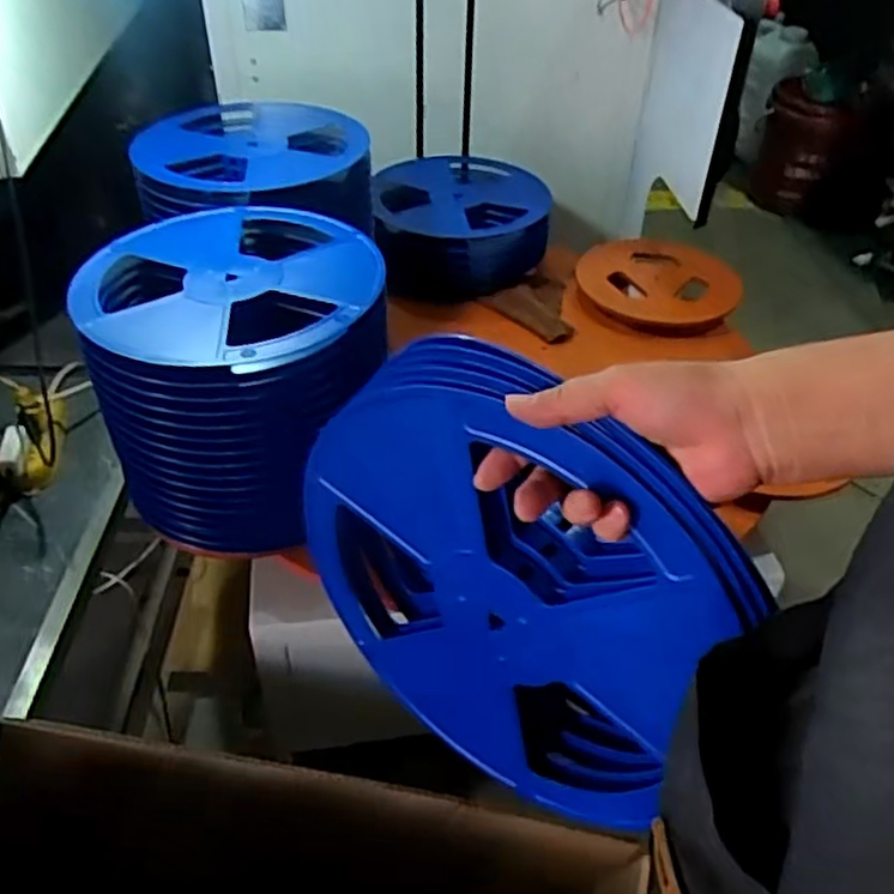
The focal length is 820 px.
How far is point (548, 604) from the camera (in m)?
0.474
